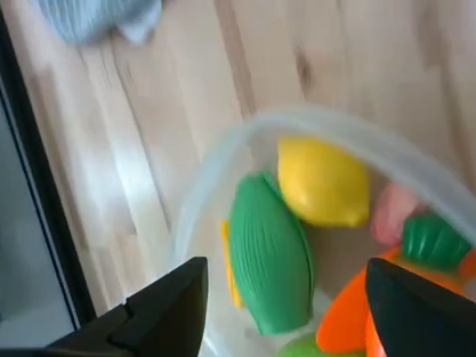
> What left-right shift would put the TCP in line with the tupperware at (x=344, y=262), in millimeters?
right: 46mm
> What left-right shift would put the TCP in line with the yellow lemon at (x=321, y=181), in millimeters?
right: 24mm
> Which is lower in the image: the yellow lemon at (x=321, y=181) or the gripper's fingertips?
the gripper's fingertips
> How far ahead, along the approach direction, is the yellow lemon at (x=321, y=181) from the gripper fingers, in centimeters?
9.0cm
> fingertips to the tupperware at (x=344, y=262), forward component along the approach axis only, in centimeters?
11.0cm
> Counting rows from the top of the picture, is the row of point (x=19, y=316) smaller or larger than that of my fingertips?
larger
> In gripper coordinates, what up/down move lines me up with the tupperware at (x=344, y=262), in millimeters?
down: 56mm
